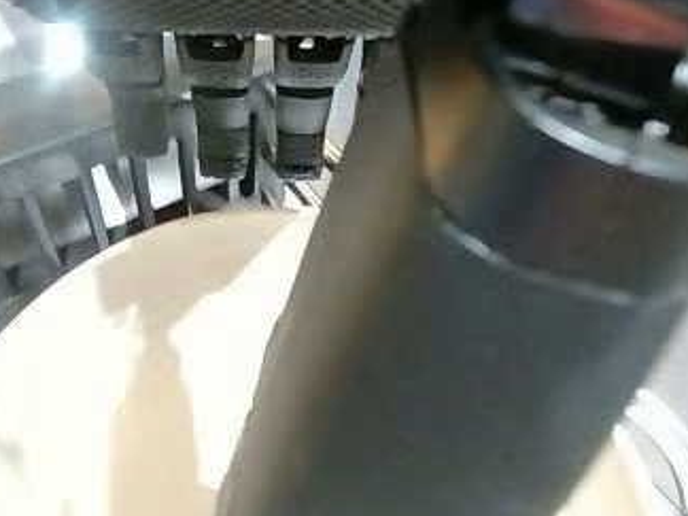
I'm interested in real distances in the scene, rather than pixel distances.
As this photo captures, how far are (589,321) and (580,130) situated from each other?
0.61 inches

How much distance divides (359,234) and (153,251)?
15.9 cm

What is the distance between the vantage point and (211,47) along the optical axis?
137 mm

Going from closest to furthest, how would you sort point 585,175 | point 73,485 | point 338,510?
1. point 585,175
2. point 338,510
3. point 73,485

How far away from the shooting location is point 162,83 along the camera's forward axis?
150mm

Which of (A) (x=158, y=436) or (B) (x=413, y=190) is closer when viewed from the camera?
(B) (x=413, y=190)

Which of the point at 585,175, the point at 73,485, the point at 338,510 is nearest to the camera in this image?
the point at 585,175

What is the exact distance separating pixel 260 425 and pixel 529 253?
40 millimetres

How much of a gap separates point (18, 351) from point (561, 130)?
0.173m

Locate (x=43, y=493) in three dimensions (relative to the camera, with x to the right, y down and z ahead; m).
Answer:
(-0.080, 0.063, 0.170)

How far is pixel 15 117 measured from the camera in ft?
0.634

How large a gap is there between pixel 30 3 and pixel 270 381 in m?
0.050

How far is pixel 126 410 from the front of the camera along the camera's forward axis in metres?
0.185

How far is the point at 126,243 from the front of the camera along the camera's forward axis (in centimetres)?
20.6

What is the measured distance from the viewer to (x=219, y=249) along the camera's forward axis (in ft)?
0.682

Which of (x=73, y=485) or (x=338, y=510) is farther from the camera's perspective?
(x=73, y=485)

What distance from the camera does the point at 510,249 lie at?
0.166ft

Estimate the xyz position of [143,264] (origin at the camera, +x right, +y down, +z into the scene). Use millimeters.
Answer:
(-65, 2, 202)

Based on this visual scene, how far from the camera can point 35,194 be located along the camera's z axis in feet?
0.656

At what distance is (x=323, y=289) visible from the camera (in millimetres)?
63

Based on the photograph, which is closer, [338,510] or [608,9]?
[608,9]

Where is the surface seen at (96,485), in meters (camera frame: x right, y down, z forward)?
(-0.068, 0.062, 0.176)

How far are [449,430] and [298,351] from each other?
0.65 inches
